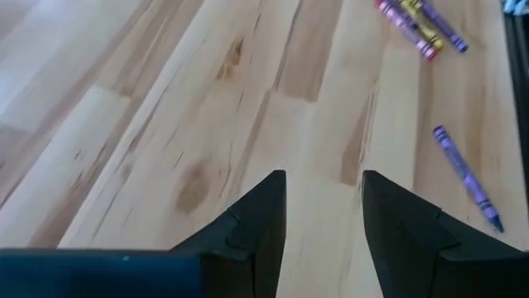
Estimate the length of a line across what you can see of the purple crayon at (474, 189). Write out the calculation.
Actual size ~ 9.2 cm
Edge pixels: (436, 127), (501, 232)
Apparent size = sqrt((501 - 436)**2 + (232 - 127)**2) = 123 px
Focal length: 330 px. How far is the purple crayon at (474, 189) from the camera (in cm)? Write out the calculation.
Depth = focal length * actual size / apparent size = 330 * 9.2 / 123 = 24.7 cm
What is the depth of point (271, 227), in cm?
7.1
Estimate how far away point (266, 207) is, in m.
0.08
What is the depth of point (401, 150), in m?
0.27
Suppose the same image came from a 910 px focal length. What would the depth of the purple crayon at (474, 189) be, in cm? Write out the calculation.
Depth = focal length * actual size / apparent size = 910 * 9.2 / 123 = 68.1 cm
